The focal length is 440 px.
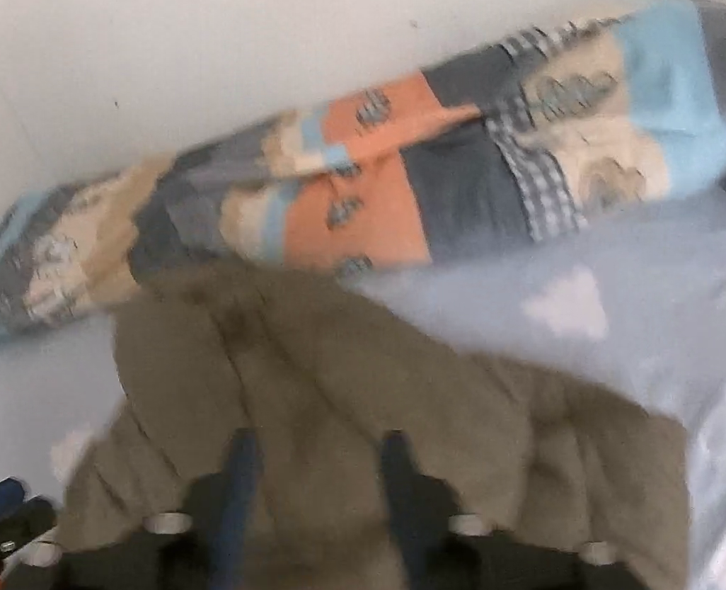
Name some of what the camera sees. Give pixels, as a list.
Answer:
- garment (323, 377)

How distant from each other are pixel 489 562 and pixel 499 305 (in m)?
0.40

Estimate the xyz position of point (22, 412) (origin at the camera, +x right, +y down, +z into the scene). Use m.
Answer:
(-0.527, 0.176, 0.510)

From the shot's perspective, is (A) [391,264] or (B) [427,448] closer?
(B) [427,448]

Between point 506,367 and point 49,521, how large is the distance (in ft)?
1.11

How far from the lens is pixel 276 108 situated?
35.93 inches

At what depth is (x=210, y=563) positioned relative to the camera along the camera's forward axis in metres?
0.06

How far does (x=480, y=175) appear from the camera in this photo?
467mm

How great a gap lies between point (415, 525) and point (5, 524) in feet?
0.63

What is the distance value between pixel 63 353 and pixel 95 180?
0.50 metres

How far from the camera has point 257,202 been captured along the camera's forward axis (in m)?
0.54

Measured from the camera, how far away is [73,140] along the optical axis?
0.96 m

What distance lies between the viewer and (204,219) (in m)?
0.56

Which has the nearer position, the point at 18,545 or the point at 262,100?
the point at 18,545

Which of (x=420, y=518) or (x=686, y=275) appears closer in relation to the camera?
(x=420, y=518)

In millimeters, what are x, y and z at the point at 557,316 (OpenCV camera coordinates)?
(197, 19, 409)

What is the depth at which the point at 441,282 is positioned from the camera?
48.4 cm

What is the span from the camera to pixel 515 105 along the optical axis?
52.1 centimetres
